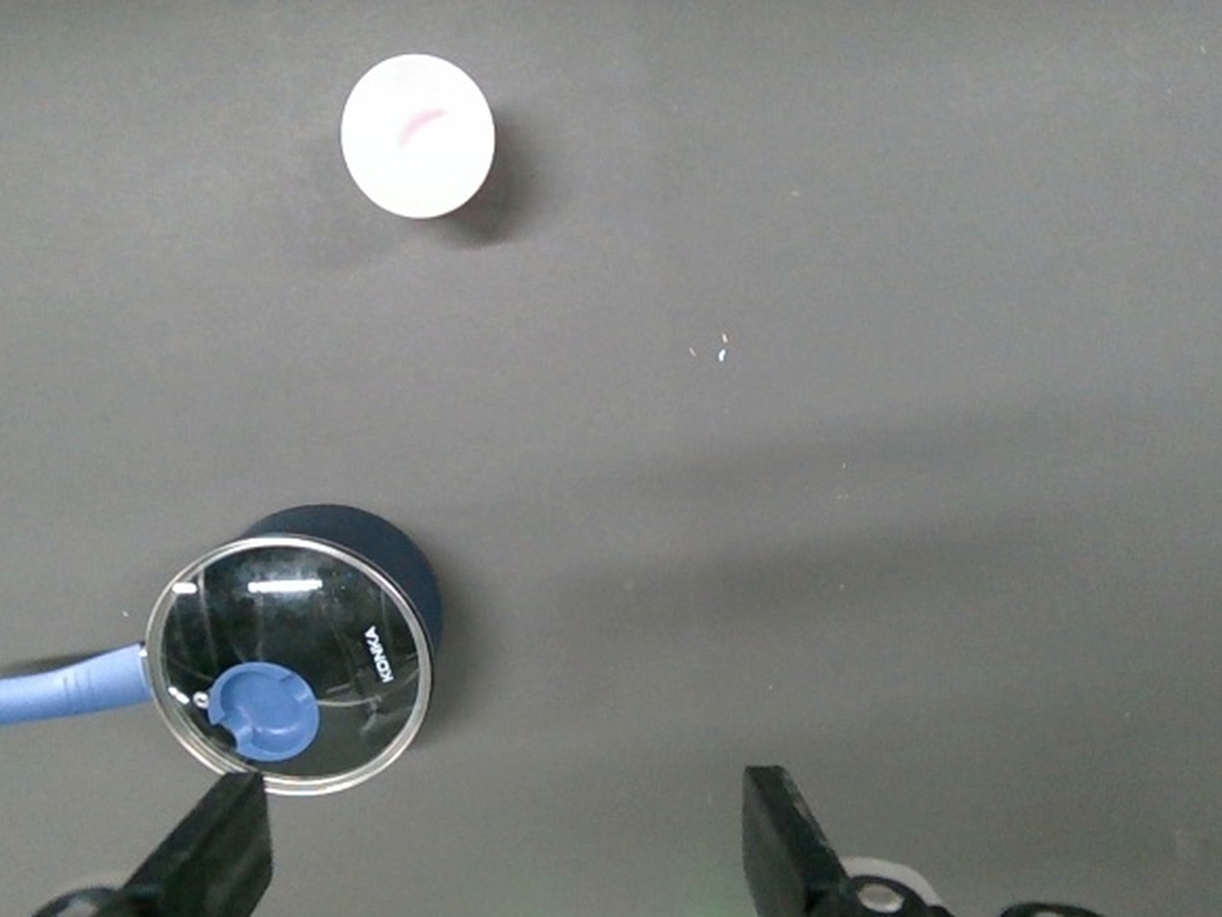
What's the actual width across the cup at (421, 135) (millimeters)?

77 millimeters

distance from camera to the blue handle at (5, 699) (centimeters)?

50.8 centimeters

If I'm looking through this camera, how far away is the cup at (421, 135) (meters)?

0.414 meters

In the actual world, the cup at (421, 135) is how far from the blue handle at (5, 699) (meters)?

0.427 meters

